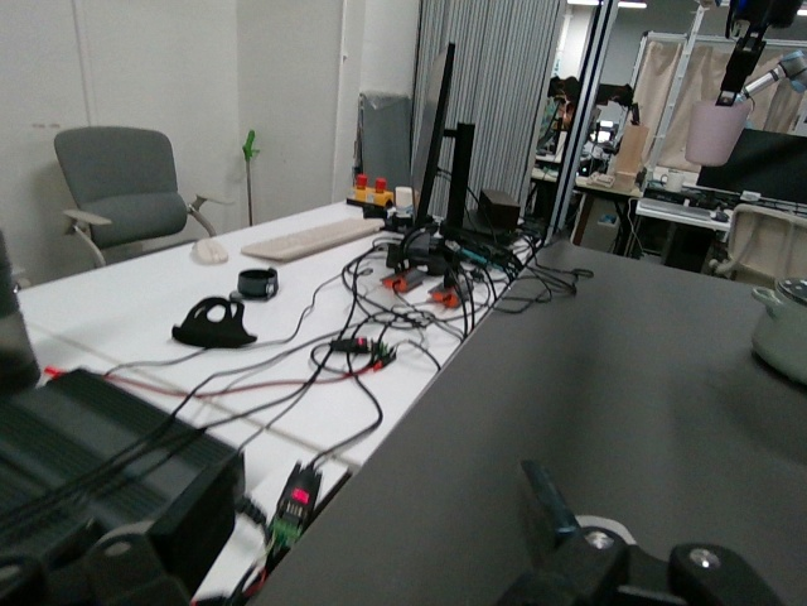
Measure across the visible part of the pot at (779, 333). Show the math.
True size ≈ 15.5 cm
Edges: (779, 282), (779, 369)
Size in pixels = 369 - 282 = 87 px
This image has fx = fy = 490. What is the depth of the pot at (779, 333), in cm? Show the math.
Distance = focal length * true size / size in pixels = 490 * 15.5 / 87 = 87.3 cm
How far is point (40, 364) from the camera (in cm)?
64.2
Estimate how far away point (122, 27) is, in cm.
189.6
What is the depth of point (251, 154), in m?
2.564
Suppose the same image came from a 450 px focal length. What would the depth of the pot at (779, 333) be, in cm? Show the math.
Distance = focal length * true size / size in pixels = 450 * 15.5 / 87 = 80.2 cm
